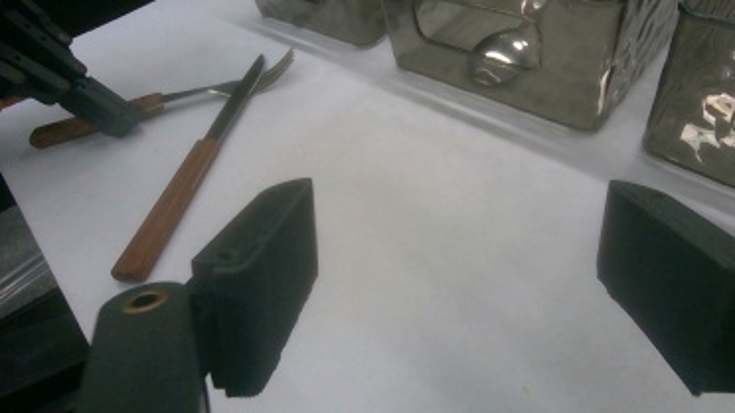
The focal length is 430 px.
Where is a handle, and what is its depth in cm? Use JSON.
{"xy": [135, 263], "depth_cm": 21.3}
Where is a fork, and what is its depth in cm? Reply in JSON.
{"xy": [66, 131], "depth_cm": 31.3}
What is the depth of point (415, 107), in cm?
27.6
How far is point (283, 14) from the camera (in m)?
0.38
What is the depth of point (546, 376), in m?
0.16
